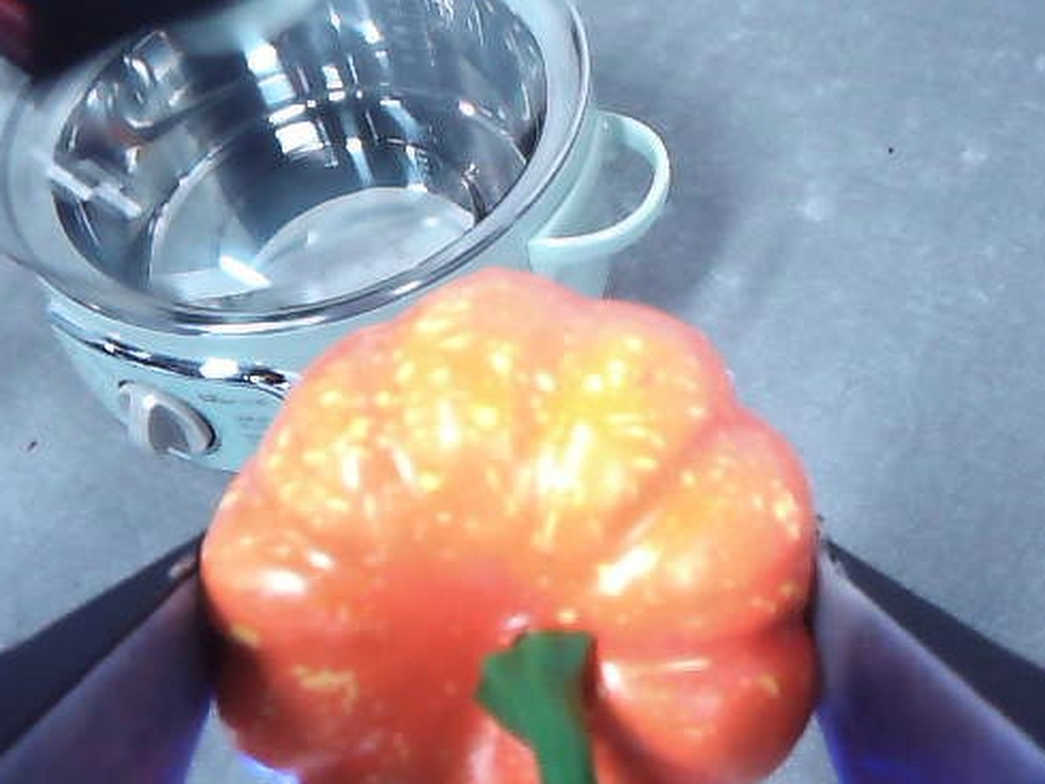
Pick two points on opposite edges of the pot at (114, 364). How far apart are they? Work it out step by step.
True size ≈ 22.9 cm
Edge pixels: (41, 279), (575, 9)
Size in the image = √((575 − 41)² + (279 − 9)²) = 598 px
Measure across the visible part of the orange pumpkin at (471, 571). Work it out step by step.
True size ≈ 6.5 cm
Edge pixels: (201, 571), (810, 571)
Size in the image = 810 − 201 = 609 px
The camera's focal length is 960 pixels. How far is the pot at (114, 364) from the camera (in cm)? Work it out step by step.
Distance from the camera = focal length × true size ÷ size in the image = 960 × 22.9 ÷ 598 = 36.8 cm
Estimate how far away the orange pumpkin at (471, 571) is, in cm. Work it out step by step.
Distance from the camera = focal length × true size ÷ size in the image = 960 × 6.5 ÷ 609 = 10.2 cm
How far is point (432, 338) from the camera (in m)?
0.109
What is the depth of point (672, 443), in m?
0.104
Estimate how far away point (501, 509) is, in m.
0.100
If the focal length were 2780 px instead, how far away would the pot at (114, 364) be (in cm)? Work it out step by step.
Distance from the camera = focal length × true size ÷ size in the image = 2780 × 22.9 ÷ 598 = 106.5 cm
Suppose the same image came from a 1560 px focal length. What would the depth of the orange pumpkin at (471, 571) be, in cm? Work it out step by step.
Distance from the camera = focal length × true size ÷ size in the image = 1560 × 6.5 ÷ 609 = 16.7 cm
